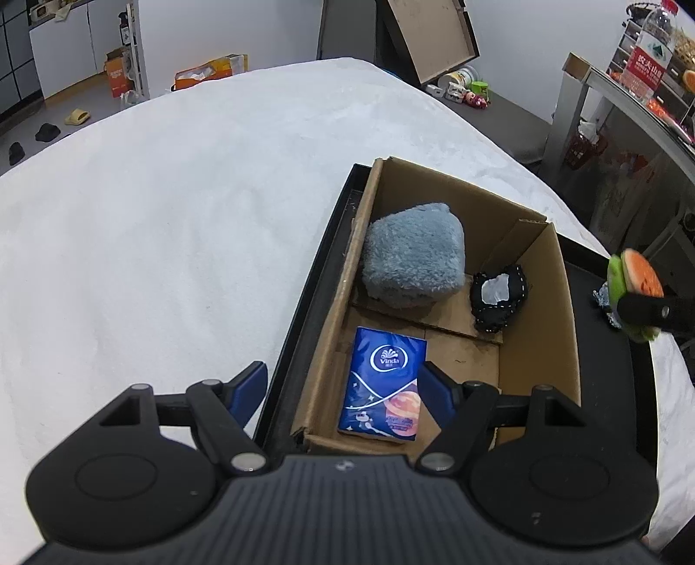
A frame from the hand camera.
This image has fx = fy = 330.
pixel of the black tray: column 303, row 304
the cardboard box at column 560, row 304 range from camera: 7.5 inches
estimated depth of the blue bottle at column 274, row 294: blue bottle not visible
can see the blue Vinda tissue pack: yes
